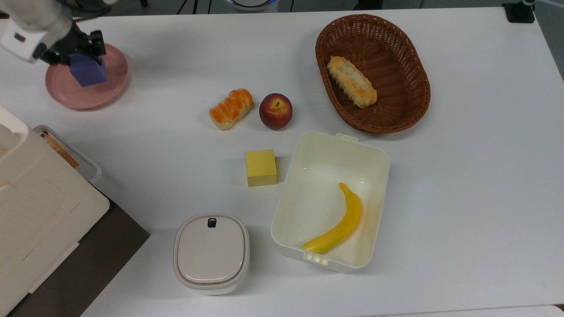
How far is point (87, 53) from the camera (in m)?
0.840
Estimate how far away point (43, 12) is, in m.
0.662
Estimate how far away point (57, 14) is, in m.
0.688
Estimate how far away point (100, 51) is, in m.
0.857
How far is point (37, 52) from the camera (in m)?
0.704
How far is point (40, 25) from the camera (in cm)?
67.6
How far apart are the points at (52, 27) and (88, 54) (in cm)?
15.4
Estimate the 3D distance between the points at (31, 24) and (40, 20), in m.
0.017
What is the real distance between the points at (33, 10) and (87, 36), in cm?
17.6
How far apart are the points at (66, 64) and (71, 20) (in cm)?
16.3
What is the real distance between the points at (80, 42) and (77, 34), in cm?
3.1
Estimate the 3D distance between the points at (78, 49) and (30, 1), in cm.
19.3
